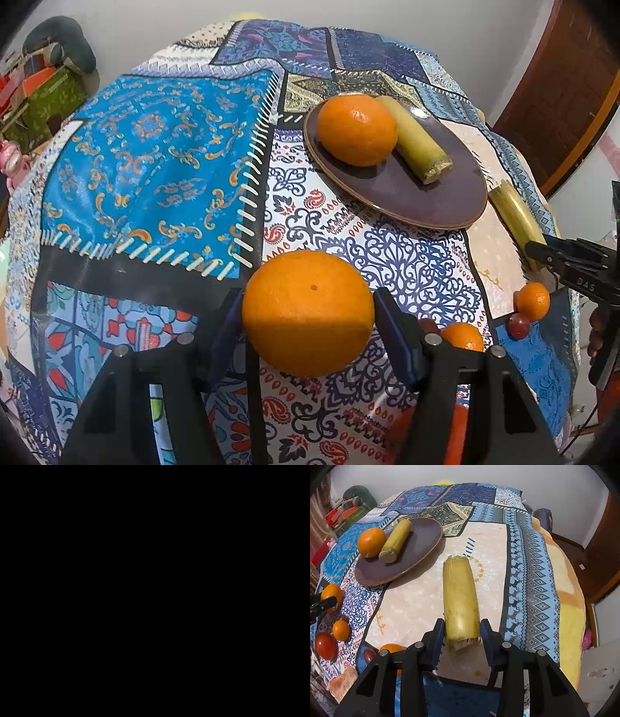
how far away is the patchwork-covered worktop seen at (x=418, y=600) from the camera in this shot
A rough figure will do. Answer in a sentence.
That's 150 millimeters.
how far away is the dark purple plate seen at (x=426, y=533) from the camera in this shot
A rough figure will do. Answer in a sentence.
That's 208 millimeters.
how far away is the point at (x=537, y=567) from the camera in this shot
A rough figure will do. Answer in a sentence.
That's 168 millimeters.
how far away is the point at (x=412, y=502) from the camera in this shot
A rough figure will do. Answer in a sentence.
That's 333 millimeters.
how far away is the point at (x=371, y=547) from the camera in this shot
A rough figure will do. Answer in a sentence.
That's 167 millimeters.
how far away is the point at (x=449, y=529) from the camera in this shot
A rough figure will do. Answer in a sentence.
That's 236 millimeters.
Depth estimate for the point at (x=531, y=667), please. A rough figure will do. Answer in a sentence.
The point at (x=531, y=667) sits about 60 millimeters away.
